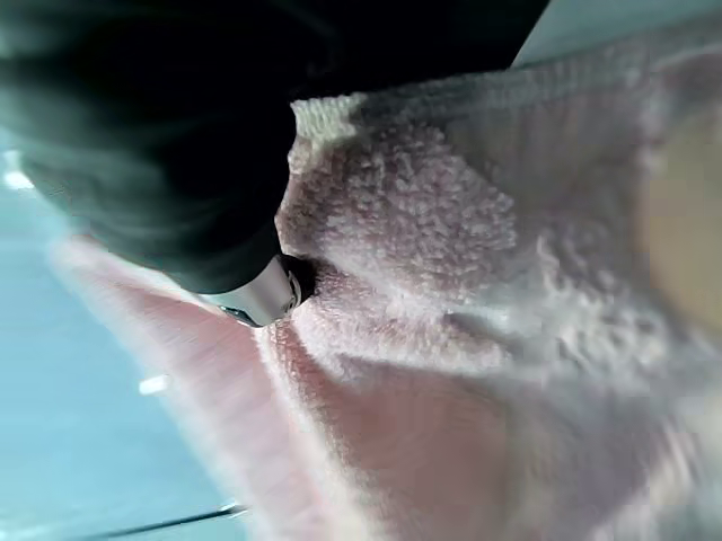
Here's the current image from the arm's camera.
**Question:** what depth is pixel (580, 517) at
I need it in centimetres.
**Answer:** Maybe 19.4 centimetres.

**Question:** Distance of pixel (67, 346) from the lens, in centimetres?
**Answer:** Depth: 28.7 centimetres.

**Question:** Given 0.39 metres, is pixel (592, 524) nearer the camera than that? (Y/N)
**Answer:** Y.

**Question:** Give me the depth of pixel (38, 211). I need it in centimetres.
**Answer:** I'd say 25.7 centimetres.

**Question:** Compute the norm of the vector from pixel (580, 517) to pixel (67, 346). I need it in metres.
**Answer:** It comes to 0.373 metres.

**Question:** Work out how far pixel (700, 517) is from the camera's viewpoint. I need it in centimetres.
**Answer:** About 17.7 centimetres.

